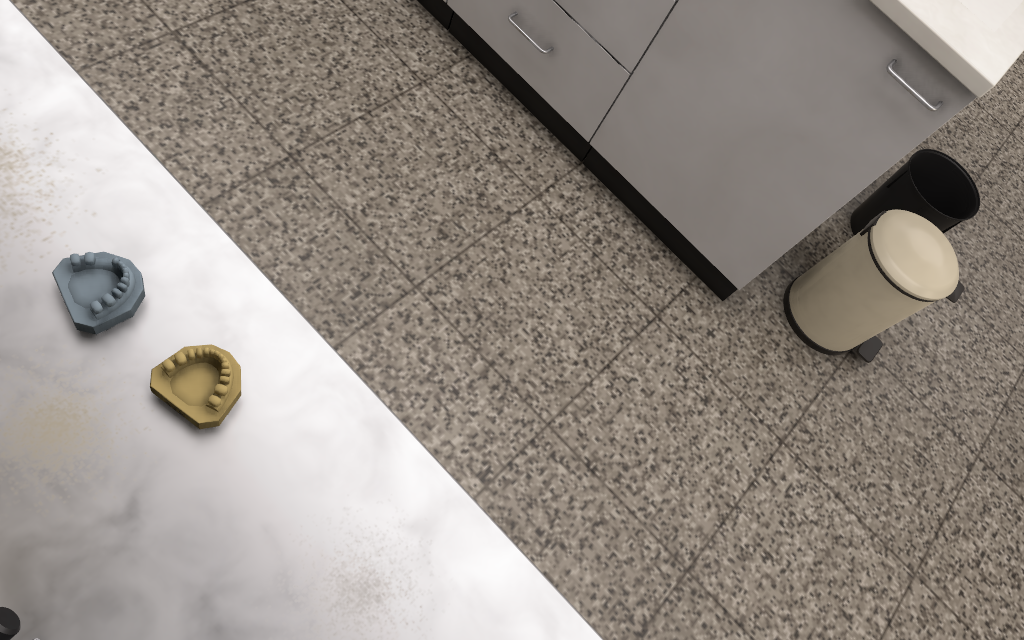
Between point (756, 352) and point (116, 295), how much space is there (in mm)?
1697

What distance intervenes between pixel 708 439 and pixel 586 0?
1081 millimetres

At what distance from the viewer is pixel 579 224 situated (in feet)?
6.608

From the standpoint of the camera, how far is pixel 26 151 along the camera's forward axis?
0.696m

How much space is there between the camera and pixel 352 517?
0.646 m

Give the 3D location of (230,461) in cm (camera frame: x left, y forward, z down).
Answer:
(23.8, 63.5, 12.0)

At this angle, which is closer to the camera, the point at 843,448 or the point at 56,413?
the point at 56,413

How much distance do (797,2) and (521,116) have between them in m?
0.872

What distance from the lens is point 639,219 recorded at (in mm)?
2083

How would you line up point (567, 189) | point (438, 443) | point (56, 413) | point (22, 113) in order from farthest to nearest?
point (567, 189)
point (438, 443)
point (22, 113)
point (56, 413)

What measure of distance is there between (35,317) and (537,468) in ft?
3.909

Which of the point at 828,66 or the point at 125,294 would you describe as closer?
the point at 125,294

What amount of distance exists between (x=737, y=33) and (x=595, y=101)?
0.438 m

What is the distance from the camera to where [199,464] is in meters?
0.627

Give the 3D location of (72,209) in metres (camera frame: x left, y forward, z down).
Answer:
(0.401, 0.686, -0.101)

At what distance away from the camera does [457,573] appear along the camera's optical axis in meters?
0.652

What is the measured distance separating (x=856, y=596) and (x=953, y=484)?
1.596ft

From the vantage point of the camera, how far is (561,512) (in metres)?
1.657

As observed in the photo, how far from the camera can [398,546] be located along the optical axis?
0.647 meters

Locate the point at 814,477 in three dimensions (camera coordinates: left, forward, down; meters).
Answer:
(-0.764, 1.898, 0.398)

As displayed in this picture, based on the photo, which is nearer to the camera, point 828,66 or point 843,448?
point 828,66

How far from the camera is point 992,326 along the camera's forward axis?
2337 millimetres

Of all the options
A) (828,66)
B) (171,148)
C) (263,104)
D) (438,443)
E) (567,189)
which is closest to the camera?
(828,66)
